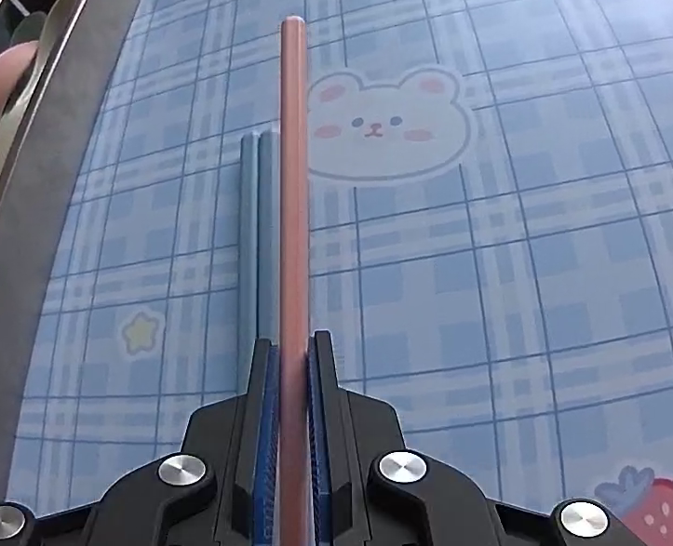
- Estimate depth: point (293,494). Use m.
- 0.11 m
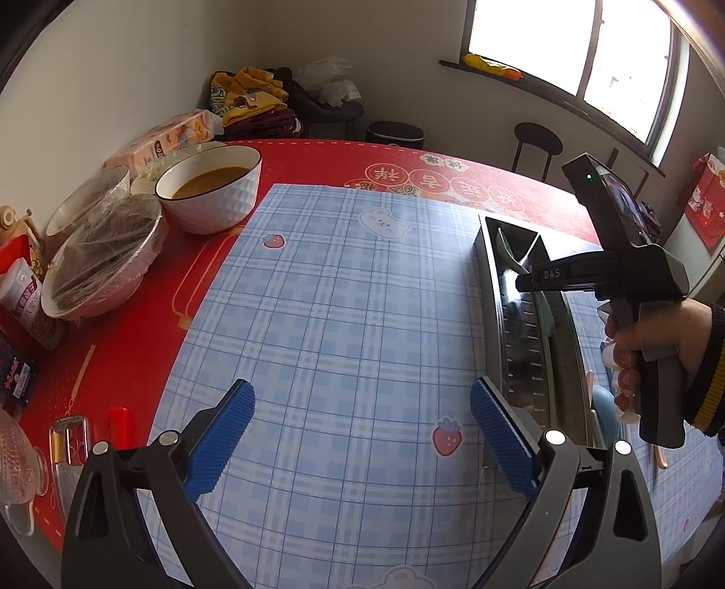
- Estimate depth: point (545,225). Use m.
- 0.39 m
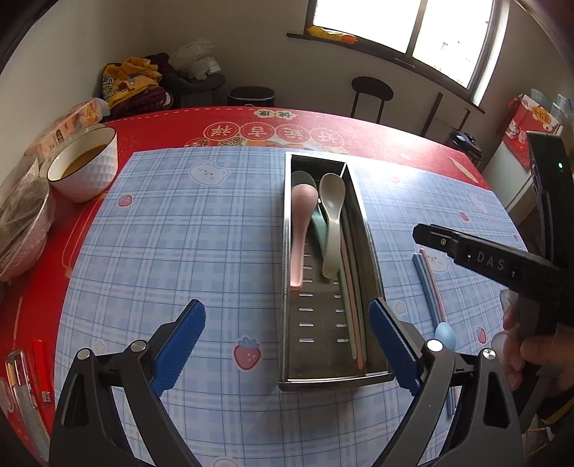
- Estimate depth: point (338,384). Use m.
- 0.14 m
